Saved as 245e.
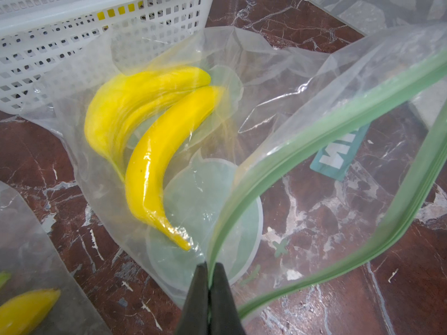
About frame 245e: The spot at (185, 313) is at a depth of 0.065 m.
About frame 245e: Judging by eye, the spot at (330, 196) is 0.227 m from the camera.
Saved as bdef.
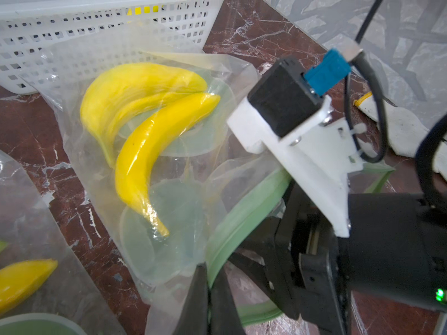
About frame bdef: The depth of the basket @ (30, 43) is 0.173 m.
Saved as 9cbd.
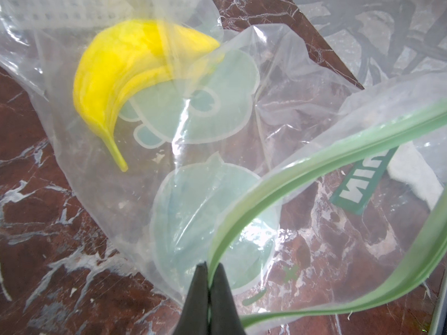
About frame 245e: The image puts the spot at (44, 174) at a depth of 0.196 m.
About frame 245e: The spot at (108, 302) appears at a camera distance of 0.160 m.
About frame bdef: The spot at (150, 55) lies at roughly 0.232 m from the camera.
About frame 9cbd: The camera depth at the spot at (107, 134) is 0.134 m.
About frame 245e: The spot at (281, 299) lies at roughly 0.178 m from the camera.
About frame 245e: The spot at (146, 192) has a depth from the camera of 0.163 m.
